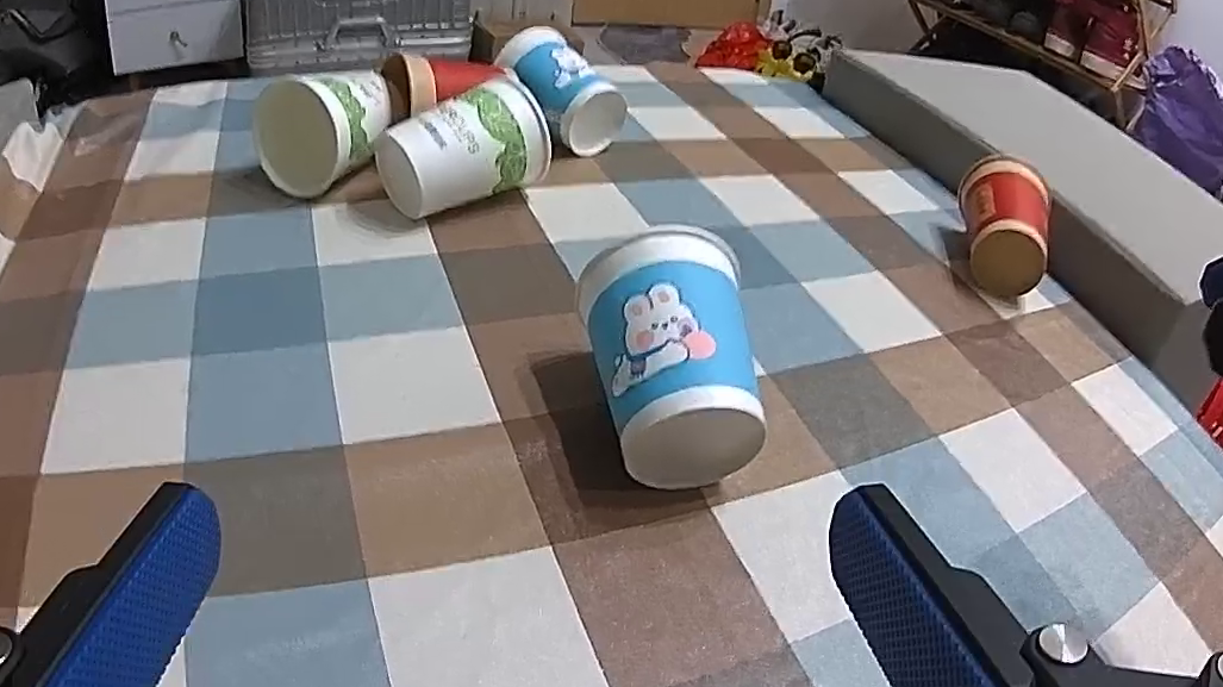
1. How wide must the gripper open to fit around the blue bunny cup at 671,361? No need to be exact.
roughly 6cm
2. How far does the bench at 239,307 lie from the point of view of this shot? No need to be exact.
Roughly 34cm.
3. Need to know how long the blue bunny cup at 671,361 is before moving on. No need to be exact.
I'd say 10cm.
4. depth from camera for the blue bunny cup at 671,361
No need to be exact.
Somewhere near 25cm.
